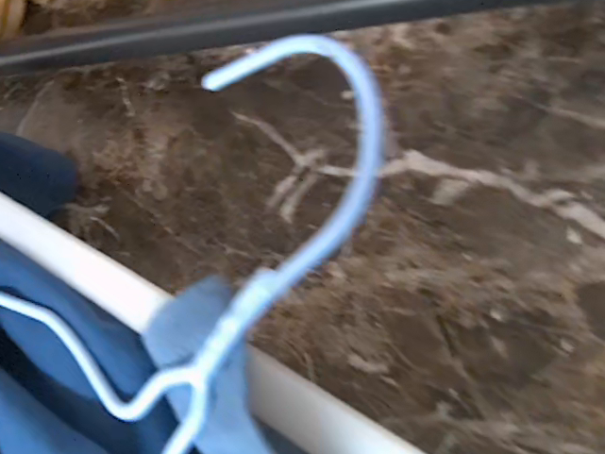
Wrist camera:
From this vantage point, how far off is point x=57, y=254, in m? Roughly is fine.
It's about 0.19 meters away.
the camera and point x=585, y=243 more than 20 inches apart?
no
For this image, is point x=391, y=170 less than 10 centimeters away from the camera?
no
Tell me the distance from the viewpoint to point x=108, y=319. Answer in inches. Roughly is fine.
About 7 inches from the camera.
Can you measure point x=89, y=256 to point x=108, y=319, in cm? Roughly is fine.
Best guess: 2 centimeters.
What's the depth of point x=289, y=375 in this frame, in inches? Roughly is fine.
About 6 inches.
